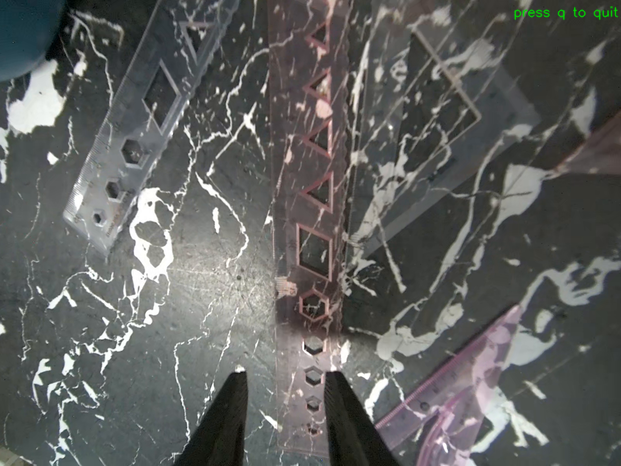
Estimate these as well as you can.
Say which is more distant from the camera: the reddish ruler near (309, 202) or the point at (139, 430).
The point at (139, 430) is the more distant one.
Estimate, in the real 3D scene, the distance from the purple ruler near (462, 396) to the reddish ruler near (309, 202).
About 11.0 cm, straight-line.
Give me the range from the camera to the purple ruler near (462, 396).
12.6 cm, roughly.
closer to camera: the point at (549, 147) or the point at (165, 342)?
The point at (549, 147), it seems.
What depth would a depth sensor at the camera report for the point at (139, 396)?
About 14.3 cm from the camera.
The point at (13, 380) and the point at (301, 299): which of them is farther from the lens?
That's the point at (13, 380).
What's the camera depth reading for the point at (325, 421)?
Estimated at 13.3 cm.
